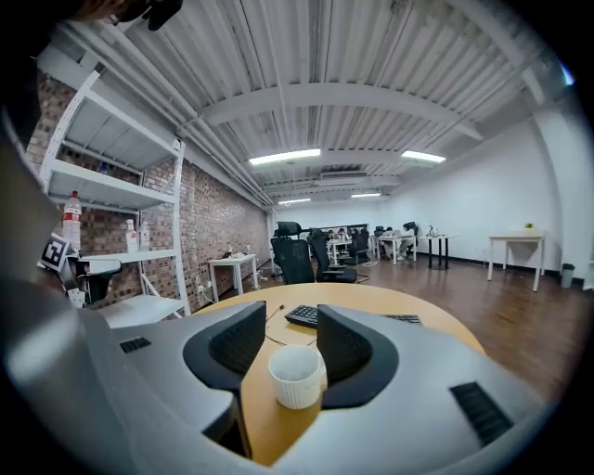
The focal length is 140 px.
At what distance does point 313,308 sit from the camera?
50.0cm

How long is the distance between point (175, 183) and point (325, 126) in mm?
2439

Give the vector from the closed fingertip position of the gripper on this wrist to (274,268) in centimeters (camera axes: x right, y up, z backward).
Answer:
(-57.3, -92.8, -405.5)

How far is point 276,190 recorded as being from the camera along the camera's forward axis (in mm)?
4504

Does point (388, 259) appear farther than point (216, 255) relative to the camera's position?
Yes

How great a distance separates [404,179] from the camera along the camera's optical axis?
3835 mm

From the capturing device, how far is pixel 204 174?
209.5cm

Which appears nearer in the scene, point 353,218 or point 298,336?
point 298,336

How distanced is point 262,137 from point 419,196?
467.0 cm

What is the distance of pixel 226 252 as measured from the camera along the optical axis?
2.519 meters

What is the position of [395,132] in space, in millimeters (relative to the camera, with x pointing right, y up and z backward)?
(2046, 2083, -2040)

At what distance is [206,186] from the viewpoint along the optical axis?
2.166 metres

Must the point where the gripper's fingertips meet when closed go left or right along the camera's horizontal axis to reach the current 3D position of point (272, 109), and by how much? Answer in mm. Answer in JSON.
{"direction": "left", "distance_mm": 246}

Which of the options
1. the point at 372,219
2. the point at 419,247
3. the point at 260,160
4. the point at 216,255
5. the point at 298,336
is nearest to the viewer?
the point at 298,336

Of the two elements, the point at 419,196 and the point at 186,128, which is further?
the point at 419,196

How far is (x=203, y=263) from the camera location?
199.9 centimetres

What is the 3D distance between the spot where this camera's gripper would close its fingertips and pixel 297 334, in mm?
370

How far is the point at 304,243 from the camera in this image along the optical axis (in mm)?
1582

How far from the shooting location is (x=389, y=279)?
236.9cm

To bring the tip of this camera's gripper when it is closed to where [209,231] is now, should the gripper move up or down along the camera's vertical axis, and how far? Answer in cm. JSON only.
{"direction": "up", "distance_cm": 13.7}

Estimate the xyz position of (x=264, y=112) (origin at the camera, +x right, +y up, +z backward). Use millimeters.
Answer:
(-426, 1860, -1681)

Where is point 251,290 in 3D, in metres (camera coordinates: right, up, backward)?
(-0.856, -1.106, -2.668)

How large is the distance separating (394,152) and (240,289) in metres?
4.458

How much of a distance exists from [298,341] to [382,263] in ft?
13.290

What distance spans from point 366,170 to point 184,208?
4.588 meters

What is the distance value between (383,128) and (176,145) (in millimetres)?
3196

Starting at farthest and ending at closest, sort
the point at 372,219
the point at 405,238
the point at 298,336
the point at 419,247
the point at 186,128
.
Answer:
1. the point at 372,219
2. the point at 419,247
3. the point at 405,238
4. the point at 186,128
5. the point at 298,336
